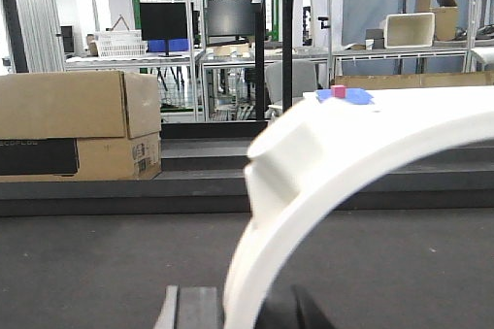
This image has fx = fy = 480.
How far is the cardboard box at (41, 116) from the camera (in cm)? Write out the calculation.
Physical size: about 21.3 cm
Edge pixels: (41, 74), (43, 180)
Apparent size = sqrt((43 - 41)^2 + (180 - 74)^2) = 106 px
Distance from the camera = focal length * physical size / apparent size = 480 * 21.3 / 106 = 96.5 cm
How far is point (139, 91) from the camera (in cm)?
100.6
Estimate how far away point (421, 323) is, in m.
0.61
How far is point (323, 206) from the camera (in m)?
0.08
